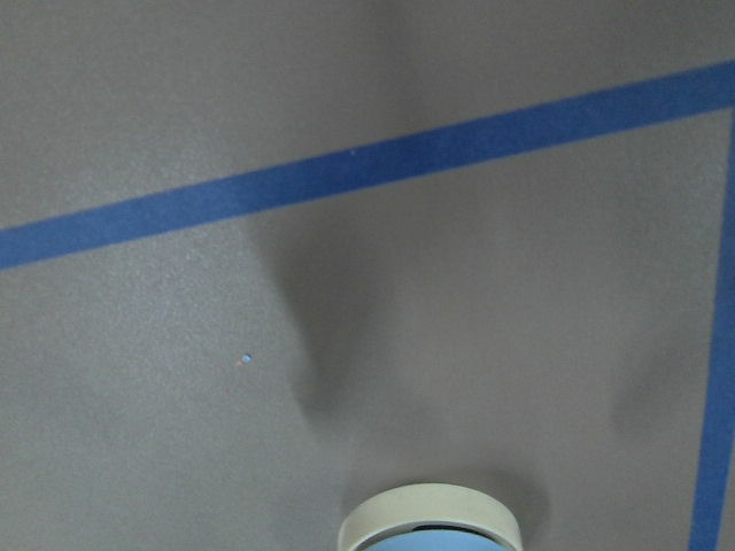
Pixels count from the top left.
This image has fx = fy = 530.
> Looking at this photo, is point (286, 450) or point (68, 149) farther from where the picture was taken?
point (286, 450)
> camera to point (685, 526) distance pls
about 198 mm
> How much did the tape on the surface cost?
I can't tell the tape's price from a photo.
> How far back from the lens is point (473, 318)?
about 151 mm
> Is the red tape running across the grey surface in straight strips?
The tape is blue, not red.
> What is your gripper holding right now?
Nothing that can be seen.
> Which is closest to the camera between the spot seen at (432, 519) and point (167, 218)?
point (167, 218)
